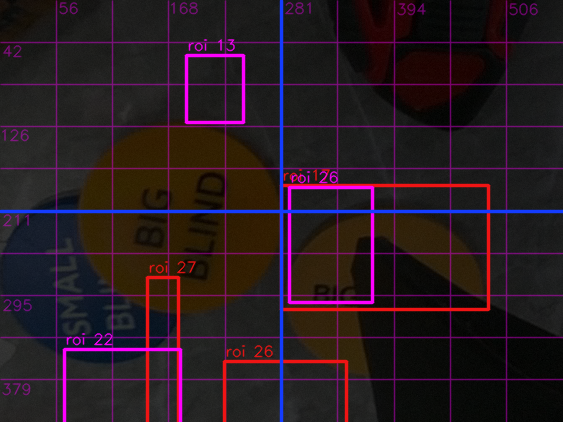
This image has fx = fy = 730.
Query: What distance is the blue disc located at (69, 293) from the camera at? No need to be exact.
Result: 19cm
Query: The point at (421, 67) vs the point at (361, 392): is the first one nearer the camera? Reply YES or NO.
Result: YES
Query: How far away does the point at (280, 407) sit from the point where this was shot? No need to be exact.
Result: 21cm
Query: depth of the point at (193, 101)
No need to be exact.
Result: 17cm
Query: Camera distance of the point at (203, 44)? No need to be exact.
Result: 16cm
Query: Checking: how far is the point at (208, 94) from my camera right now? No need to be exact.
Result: 17cm
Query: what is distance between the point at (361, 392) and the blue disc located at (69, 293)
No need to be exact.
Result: 8cm
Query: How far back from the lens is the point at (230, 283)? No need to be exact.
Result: 18cm
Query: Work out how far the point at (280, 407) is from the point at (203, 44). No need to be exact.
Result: 10cm
